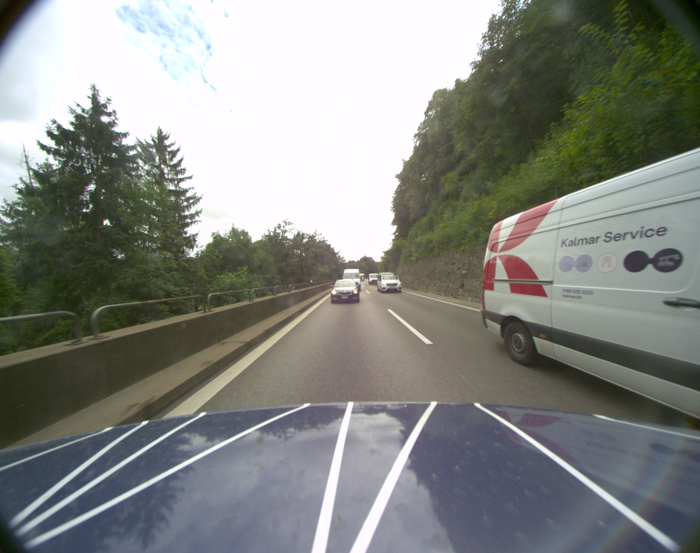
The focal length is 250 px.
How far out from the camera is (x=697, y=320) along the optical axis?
6.41ft

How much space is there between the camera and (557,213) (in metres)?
3.43

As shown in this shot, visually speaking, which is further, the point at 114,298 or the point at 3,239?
the point at 3,239

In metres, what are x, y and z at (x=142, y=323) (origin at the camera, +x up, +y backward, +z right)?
(-2.41, -13.55, -11.51)

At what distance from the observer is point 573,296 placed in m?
2.98

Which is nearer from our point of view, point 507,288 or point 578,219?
point 578,219

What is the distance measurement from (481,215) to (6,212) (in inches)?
1066

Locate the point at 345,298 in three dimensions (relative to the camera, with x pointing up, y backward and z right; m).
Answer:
(-1.13, -14.50, -0.37)

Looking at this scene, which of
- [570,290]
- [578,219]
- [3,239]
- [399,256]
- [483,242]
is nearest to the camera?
[578,219]

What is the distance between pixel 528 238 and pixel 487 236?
127 cm

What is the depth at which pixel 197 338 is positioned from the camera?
484 centimetres

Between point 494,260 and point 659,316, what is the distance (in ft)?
8.65

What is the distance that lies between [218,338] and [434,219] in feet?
104

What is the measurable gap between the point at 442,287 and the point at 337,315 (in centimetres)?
958

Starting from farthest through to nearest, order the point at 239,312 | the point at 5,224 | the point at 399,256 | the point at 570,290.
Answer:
the point at 399,256 > the point at 5,224 > the point at 239,312 > the point at 570,290

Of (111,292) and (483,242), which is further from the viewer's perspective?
(111,292)

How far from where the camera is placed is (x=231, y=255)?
22.3 meters

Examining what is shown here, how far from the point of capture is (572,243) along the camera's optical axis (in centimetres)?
312

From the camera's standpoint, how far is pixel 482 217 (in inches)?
558

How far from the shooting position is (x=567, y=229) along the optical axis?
10.5ft

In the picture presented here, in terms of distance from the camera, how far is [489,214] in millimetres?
13219

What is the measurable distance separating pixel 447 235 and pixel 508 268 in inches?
646

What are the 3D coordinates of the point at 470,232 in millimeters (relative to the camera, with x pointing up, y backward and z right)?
(2764, -14578, 7089)
